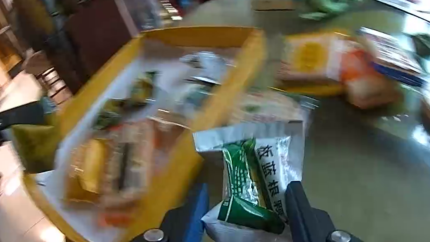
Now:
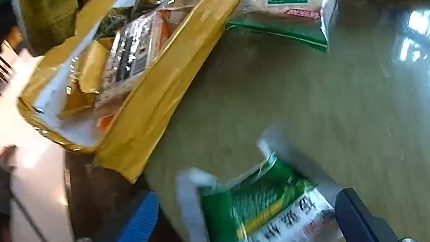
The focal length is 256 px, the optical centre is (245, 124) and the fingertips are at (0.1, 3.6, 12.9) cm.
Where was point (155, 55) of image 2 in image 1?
[149, 175]
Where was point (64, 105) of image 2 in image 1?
[67, 192]
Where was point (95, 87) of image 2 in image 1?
[97, 189]
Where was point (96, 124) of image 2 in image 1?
[98, 218]
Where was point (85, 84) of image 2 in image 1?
[87, 182]
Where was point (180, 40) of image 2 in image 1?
[170, 170]
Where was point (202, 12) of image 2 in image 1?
[188, 142]
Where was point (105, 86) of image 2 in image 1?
[105, 191]
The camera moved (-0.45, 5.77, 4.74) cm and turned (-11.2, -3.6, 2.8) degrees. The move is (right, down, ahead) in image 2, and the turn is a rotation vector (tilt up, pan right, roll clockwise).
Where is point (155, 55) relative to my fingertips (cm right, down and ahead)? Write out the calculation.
Same point in image 1: (149, 175)
Lens distortion: too large to triangulate
Depth by eye ≈ 18.6 cm
Right of the camera ≈ -7.0 cm
Down from the camera ≈ -5.4 cm
From the fingertips = (right, down, depth) - fingertips = (-7.0, -5.4, 18.6) - (0.1, 3.6, 12.9) = (-7.1, -9.0, 5.7) cm
Is that point where the fingertips would close? no
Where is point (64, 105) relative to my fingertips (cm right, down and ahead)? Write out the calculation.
Same point in image 1: (67, 192)
Lens distortion: too large to triangulate
Depth by eye ≈ 20.7 cm
Right of the camera ≈ -17.9 cm
Down from the camera ≈ -1.9 cm
From the fingertips = (right, down, depth) - fingertips = (-17.9, -1.9, 20.7) - (0.1, 3.6, 12.9) = (-18.0, -5.5, 7.8) cm
Is that point where the fingertips would close? no
